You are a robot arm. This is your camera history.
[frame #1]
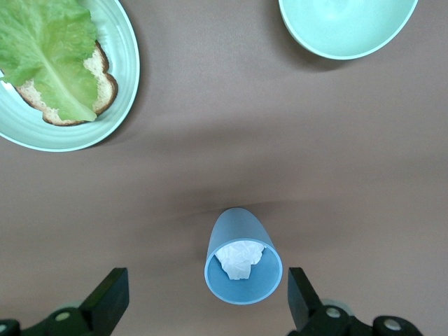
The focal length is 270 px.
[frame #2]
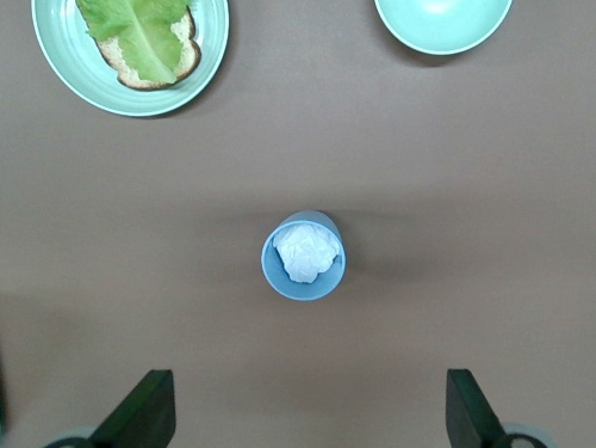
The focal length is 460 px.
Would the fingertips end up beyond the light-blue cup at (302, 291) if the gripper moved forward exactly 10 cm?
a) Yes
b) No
b
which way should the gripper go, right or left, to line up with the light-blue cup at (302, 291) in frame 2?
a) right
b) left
b
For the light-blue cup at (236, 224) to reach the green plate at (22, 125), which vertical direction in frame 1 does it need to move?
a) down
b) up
b
